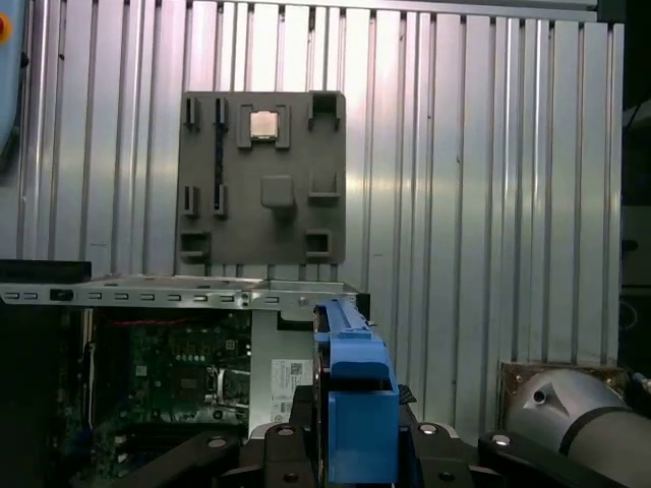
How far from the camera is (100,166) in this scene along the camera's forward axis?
51.3cm

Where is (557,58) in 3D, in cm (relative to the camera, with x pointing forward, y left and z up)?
(53.6, -31.5, 25.5)

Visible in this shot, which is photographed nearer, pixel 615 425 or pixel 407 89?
pixel 615 425

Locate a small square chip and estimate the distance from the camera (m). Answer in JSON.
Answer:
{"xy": [264, 124], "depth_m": 0.499}

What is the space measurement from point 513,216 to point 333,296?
0.314 meters

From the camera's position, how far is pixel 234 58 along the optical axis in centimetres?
52.3

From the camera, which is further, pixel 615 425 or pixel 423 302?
pixel 423 302

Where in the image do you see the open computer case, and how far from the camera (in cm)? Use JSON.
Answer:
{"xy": [183, 296], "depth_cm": 33.8}

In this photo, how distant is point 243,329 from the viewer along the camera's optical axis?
1.621 ft

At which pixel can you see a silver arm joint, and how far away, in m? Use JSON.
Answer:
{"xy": [570, 412], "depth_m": 0.441}

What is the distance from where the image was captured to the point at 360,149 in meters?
0.524

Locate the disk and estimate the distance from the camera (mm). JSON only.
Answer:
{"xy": [356, 391], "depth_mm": 121}

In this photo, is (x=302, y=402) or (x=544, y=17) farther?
(x=544, y=17)

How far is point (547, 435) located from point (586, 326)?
0.165 metres

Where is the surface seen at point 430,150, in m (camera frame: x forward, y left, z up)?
(0.528, -0.141, 0.128)

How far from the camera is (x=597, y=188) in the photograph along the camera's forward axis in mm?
533

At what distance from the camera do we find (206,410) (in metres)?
0.490

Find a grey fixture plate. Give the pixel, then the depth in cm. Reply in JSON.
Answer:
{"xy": [244, 226], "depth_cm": 50.9}

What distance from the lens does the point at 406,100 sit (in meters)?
0.528

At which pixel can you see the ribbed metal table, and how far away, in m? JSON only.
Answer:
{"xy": [458, 153], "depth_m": 0.529}

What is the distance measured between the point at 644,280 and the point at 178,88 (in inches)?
44.12

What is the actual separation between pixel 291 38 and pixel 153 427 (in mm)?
522

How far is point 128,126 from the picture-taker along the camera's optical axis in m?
0.515
